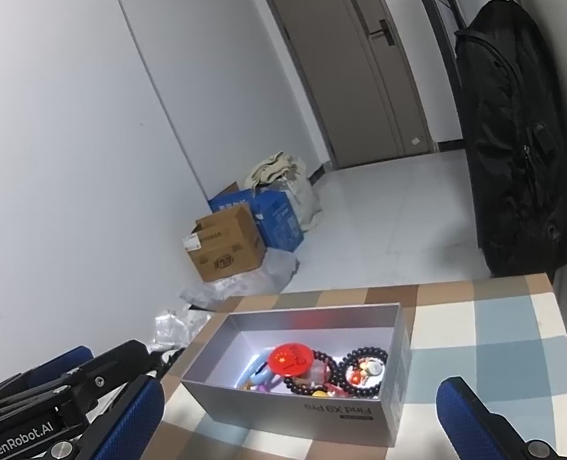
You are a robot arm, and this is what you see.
* **pixel [146, 237] vs pixel [334, 405] depth delta (feet):** 3.4
* **closest to lens, pixel [34, 237] or pixel [383, 154]:** pixel [34, 237]
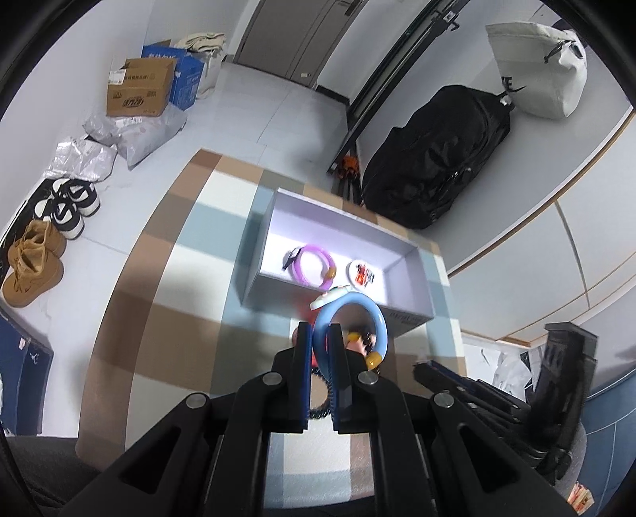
* **pixel [317, 139] vs pixel [404, 201] depth delta (feet):** 2.6
* **closest to lens, pixel [425, 368] or pixel [506, 207]:** pixel [425, 368]
